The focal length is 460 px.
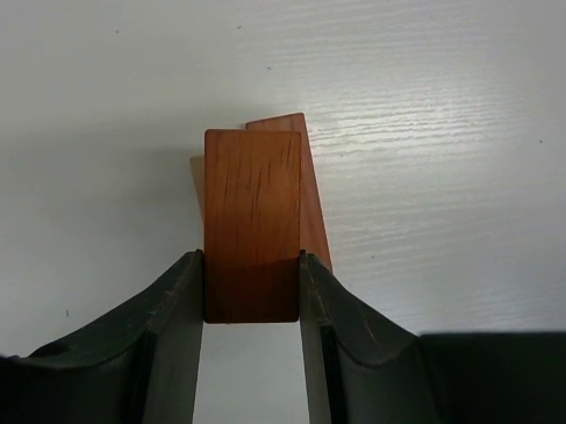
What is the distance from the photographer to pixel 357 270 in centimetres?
25.3

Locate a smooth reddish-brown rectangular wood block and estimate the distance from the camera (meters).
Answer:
[253, 200], 0.139 meters

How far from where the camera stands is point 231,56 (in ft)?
0.767

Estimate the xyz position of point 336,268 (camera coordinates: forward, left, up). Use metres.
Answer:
(0.252, -0.029, -0.031)

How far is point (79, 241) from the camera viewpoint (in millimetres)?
241

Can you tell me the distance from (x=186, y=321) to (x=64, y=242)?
0.158 meters

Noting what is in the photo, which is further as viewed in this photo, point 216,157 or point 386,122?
point 386,122

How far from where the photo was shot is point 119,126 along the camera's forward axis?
0.235 metres

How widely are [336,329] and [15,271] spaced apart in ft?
0.726

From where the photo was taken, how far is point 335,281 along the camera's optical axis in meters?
0.115

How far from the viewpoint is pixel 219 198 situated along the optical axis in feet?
0.453

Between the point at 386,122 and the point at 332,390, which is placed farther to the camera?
the point at 386,122

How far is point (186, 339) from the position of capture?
0.114 m

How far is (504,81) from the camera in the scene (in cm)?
24.4

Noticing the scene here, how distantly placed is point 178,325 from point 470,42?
8.53 inches

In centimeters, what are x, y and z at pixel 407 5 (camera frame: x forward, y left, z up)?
(23.6, -6.5, 10.8)

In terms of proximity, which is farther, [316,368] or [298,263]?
[298,263]

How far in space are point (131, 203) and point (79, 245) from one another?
0.037 metres
